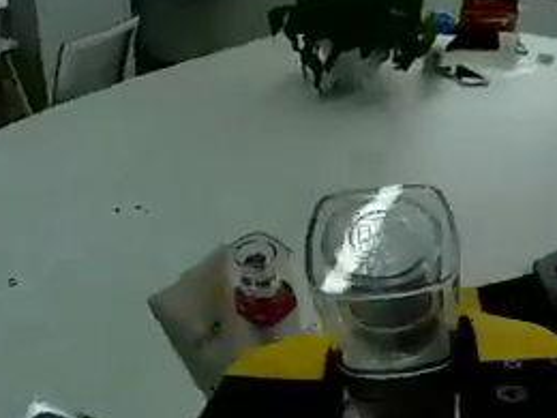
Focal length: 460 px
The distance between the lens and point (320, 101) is 0.99 metres.
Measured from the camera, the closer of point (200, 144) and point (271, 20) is point (200, 144).
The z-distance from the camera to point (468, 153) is 0.73 metres.
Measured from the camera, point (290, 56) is 1.33 metres away.
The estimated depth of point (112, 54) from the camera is 1.33 metres.
